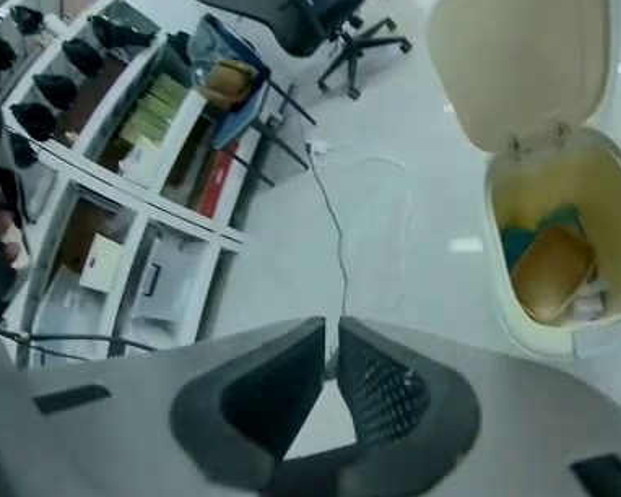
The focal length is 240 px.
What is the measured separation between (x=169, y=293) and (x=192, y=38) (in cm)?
142.8

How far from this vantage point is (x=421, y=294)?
72.3cm

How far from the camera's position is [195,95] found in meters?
1.305

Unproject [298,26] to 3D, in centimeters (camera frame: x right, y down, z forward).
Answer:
(-8.6, -114.4, 96.1)

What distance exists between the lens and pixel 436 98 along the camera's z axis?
83.4 cm

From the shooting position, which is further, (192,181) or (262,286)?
(192,181)

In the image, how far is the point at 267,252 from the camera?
4.433 ft

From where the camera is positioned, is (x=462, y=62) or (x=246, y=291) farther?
(x=246, y=291)

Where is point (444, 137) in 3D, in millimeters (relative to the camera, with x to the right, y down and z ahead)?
(503, -401, 774)

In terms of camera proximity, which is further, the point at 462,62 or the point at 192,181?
the point at 192,181

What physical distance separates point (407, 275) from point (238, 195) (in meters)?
1.448

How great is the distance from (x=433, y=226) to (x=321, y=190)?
0.607 meters

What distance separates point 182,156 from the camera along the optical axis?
6.224ft

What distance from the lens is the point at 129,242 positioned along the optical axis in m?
1.125

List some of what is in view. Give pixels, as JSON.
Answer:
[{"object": "brown container", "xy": [556, 272]}, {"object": "trash bin", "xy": [522, 320]}]

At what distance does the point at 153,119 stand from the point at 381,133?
1.435m

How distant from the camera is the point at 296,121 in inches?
62.73

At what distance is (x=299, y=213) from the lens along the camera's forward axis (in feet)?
4.120
